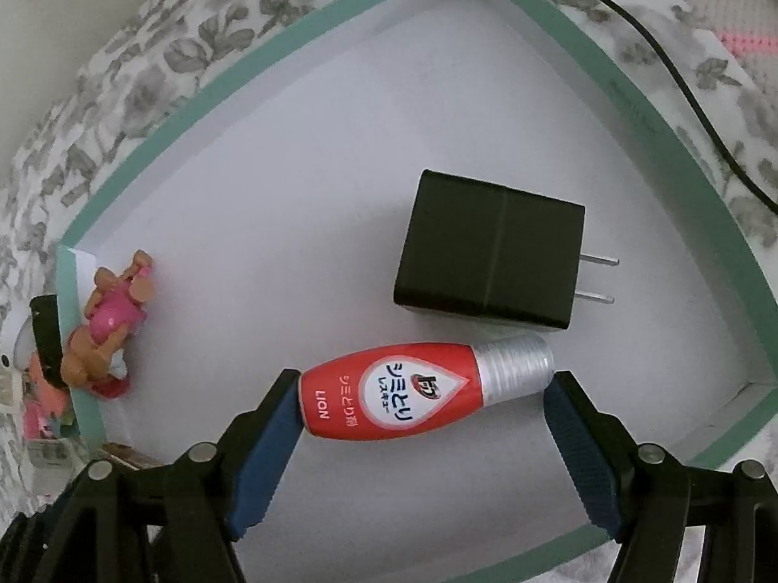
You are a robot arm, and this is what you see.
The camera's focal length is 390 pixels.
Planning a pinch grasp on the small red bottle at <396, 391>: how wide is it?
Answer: 2.5 centimetres
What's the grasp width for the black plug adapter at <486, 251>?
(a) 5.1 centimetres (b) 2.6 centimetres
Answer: a
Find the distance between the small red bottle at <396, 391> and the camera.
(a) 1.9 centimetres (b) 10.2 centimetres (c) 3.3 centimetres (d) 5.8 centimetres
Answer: b
